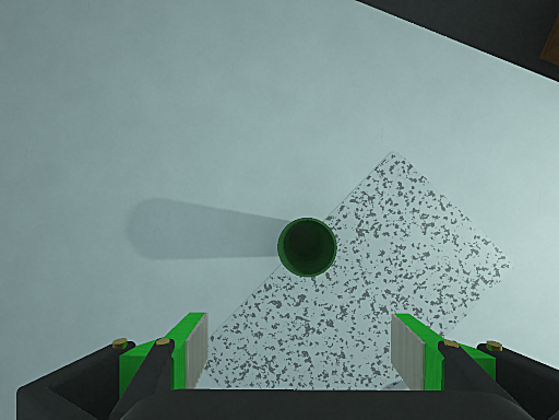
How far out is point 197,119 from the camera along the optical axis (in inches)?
16.69

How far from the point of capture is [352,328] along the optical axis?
1.349 ft

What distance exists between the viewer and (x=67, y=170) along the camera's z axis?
1.412 ft

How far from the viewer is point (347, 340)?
0.411 meters

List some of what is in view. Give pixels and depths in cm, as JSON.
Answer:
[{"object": "cup", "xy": [307, 247], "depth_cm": 41.1}]

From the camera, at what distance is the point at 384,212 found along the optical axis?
0.411m

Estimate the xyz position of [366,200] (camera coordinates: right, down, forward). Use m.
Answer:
(0.128, -0.014, 0.412)

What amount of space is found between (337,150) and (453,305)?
28.1cm

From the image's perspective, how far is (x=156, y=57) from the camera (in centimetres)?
42.7

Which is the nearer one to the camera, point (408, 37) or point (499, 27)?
point (408, 37)

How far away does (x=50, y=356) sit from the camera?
0.428 metres

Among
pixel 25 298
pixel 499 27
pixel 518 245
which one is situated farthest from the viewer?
pixel 499 27

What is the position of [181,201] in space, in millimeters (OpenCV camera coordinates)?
(-147, -12, 423)

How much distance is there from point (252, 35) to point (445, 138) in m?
0.324

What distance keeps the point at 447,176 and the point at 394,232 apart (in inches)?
4.38

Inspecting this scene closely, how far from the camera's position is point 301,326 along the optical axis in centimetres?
41.4

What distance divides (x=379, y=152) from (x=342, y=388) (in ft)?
1.148
